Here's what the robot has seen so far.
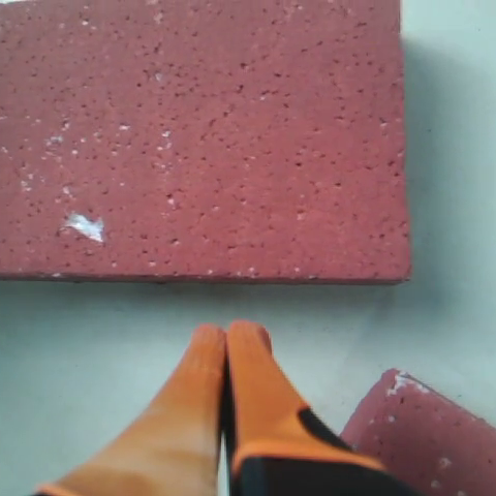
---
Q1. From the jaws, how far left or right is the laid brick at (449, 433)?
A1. right by 6.9 centimetres

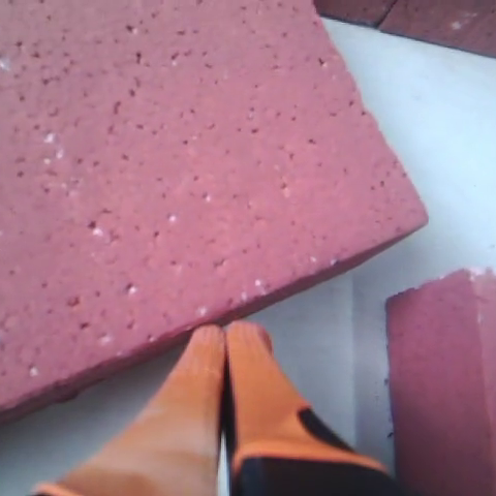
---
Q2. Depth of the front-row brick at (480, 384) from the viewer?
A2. ~12.9 centimetres

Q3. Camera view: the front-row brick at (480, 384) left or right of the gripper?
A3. right

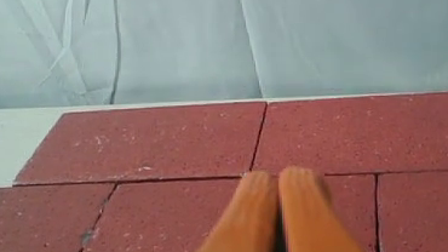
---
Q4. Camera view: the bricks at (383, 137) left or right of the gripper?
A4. right

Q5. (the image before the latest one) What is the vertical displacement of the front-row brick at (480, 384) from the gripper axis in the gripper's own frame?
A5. down by 1.0 centimetres

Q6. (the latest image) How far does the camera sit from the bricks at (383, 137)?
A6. ~55.6 centimetres

